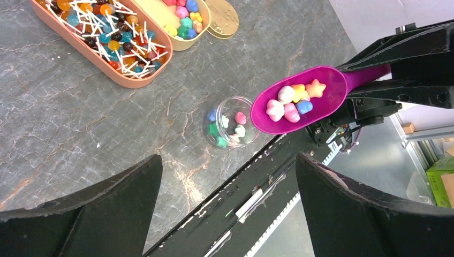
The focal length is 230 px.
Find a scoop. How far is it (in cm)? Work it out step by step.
Location: (341, 81)
Edges: (309, 69), (330, 114)
Apparent size = √((330 − 309)² + (114 − 69)²) = 50 px
Physical size ≈ 5.7 cm
Depth = focal length × physical size / apparent size = 230 × 5.7 / 50 = 26.2 cm
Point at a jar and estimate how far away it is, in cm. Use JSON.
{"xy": [235, 135], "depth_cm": 42.0}
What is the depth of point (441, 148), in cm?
86.2
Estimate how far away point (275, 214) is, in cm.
43.8
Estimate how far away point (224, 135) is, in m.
0.39
